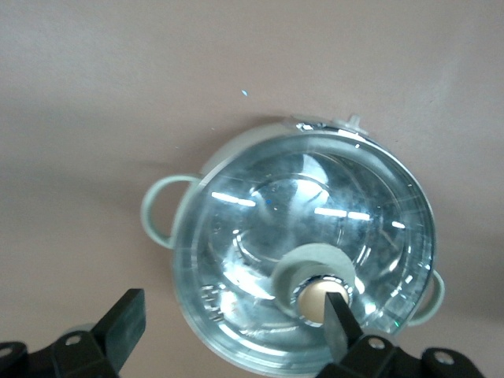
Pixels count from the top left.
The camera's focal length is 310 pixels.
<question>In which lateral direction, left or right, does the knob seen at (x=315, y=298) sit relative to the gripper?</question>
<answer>Right.</answer>
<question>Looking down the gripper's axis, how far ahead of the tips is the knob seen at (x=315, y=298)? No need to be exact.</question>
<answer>Approx. 2 inches.</answer>
